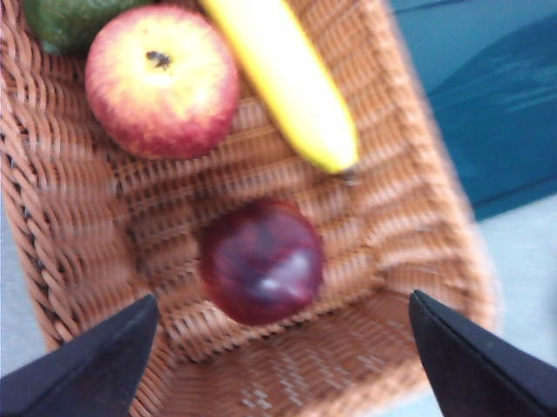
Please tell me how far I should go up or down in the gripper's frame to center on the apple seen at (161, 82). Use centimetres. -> The up/down offset of the apple seen at (161, 82) from the tool axis, in the tool frame, is 6.3 centimetres up.
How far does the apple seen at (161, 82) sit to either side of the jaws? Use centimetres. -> It's 5.4 centimetres left.
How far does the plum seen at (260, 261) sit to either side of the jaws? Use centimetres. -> It's 1.1 centimetres left.
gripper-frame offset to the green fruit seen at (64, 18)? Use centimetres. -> The gripper should go 10.6 centimetres left, 9.0 centimetres up and 10.4 centimetres forward.
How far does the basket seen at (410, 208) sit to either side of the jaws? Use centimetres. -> It's 6.6 centimetres right.
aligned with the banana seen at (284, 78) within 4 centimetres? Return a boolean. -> False
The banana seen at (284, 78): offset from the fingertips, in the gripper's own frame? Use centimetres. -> In the end effector's frame, the offset from the fingertips to the banana seen at (284, 78) is 0.1 centimetres left, 6.3 centimetres up and 11.4 centimetres forward.
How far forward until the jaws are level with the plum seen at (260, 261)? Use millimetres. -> I'd say 47 millimetres.
